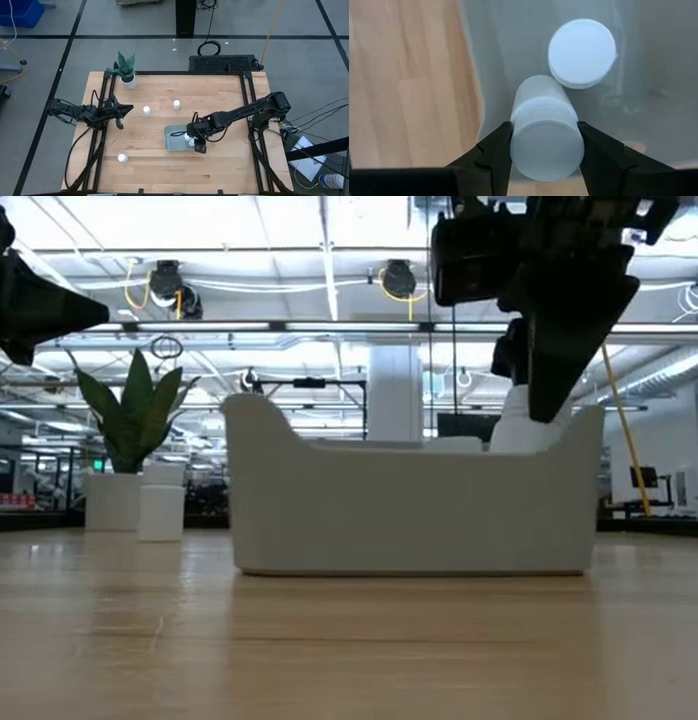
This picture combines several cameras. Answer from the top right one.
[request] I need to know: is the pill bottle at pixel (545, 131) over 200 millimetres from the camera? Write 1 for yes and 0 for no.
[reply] 0
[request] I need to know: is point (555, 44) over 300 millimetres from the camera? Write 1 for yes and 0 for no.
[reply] 0
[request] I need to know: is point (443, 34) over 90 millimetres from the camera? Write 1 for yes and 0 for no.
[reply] 1
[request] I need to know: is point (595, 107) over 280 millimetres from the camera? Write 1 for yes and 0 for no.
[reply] 0
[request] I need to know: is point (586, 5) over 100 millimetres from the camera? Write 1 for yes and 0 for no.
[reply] 1
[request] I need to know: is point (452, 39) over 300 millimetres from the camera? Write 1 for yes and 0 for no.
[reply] 0
